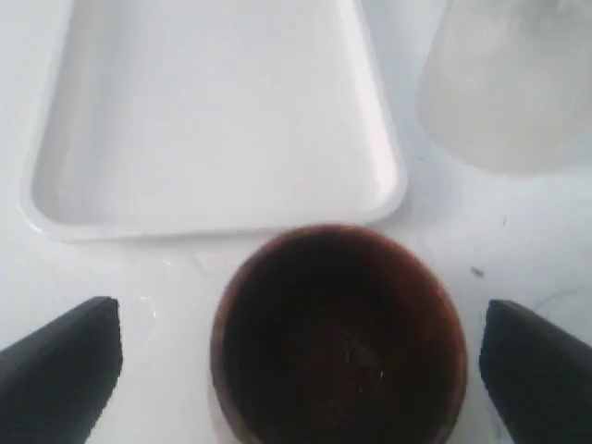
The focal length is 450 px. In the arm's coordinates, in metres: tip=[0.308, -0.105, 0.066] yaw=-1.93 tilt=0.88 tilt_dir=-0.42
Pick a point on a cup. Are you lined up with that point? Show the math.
Cup: at (338, 339)
Going straight down, the gripper lands at: (285, 366)
Gap right in the picture ~ 0.021 m
Gap up in the picture ~ 0.010 m
Picture right, in the arm's axes = (cos(yaw), sin(yaw)) = (cos(-1.93), sin(-1.93)) = (-0.352, -0.936)
Picture up, in the arm's axes = (-sin(yaw), cos(yaw)) = (0.936, -0.352)
Move = gap right * picture right + gap up * picture up = 0.021 * (-0.352, -0.936) + 0.010 * (0.936, -0.352) = (0.002, -0.023) m
New position = tip + move = (0.308, -0.105) + (0.002, -0.023) = (0.310, -0.128) m
Distance to move = sqrt(0.002**2 + (-0.023)**2) = 0.023 m
Lined up (within 0.02 m)? 0.023 >= 0.02, so no
